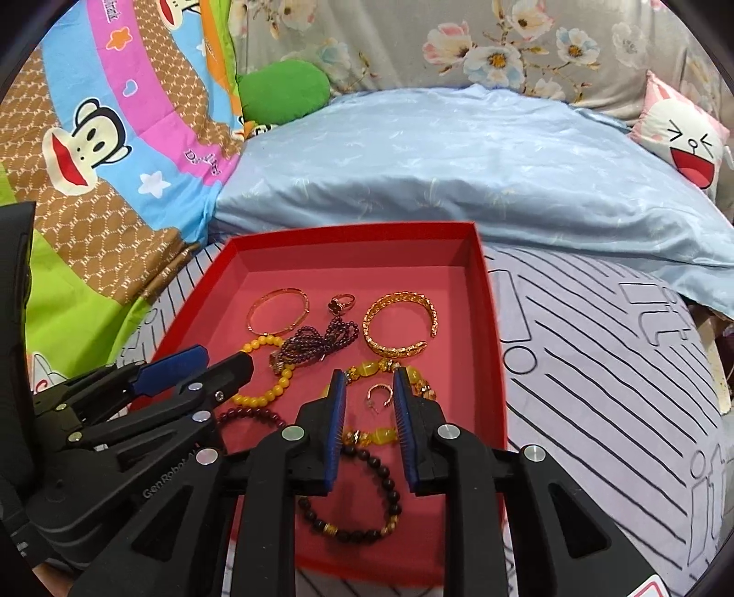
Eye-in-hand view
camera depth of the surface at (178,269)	0.373 m
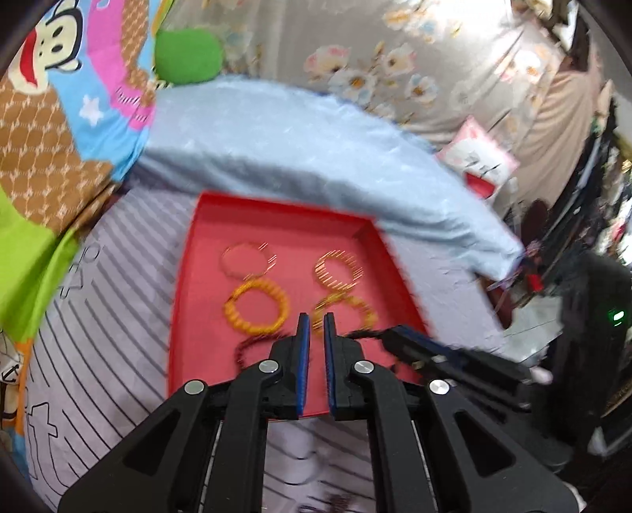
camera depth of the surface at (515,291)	2.053 m
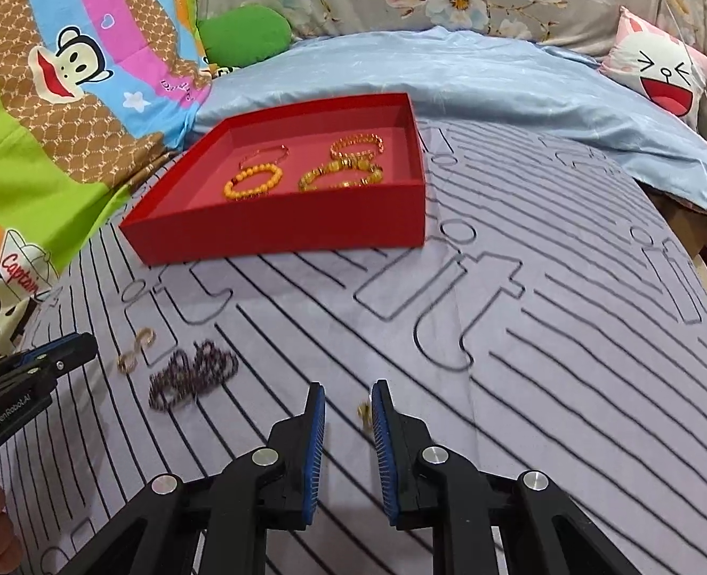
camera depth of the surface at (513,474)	0.117 m
